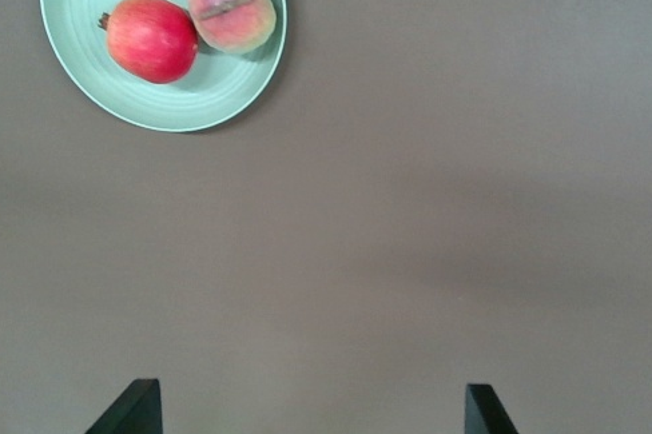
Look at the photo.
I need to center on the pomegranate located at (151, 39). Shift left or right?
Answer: Should be left.
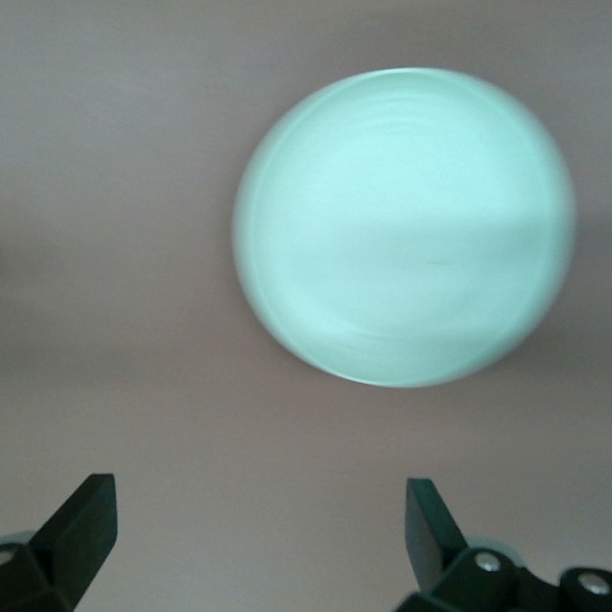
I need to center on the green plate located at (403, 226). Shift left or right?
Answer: Should be right.
